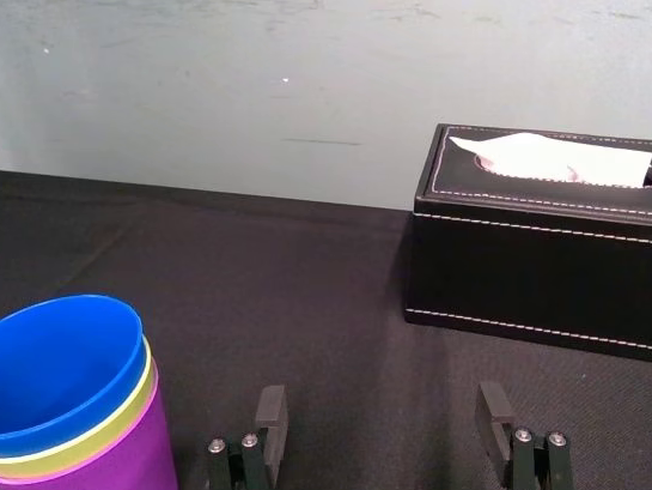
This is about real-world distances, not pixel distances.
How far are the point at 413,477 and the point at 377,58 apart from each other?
53.6cm

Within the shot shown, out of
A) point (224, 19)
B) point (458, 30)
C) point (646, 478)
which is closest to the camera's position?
point (646, 478)

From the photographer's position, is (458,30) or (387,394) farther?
(458,30)

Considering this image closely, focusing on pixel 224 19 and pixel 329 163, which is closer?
pixel 224 19

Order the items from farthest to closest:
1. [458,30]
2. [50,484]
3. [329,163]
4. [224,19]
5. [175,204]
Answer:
[329,163] > [224,19] > [458,30] > [175,204] > [50,484]

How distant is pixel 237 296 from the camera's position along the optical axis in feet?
1.148

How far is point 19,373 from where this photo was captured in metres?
0.186

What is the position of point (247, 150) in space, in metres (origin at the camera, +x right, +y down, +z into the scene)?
(-0.125, -0.151, 0.760)

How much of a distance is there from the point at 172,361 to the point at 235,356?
3.9 cm

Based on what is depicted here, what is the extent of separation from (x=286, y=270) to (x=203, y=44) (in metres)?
0.461

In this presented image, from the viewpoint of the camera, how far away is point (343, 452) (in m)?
0.242

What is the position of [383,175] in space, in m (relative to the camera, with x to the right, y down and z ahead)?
(0.088, -0.105, 0.713)

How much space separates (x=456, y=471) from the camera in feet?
0.753

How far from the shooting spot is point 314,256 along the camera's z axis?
1.271 feet

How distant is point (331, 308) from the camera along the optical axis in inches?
13.18

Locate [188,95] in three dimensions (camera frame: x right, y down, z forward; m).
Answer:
(-0.211, -0.231, 0.737)

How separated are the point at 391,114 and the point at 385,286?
377 mm

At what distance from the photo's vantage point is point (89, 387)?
20.5 centimetres

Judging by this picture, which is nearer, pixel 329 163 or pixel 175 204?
pixel 175 204

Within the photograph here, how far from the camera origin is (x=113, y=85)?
0.768 metres

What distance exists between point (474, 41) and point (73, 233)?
49.8 cm

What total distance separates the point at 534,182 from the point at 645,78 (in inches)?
15.87

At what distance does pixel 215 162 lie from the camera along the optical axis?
79.1cm
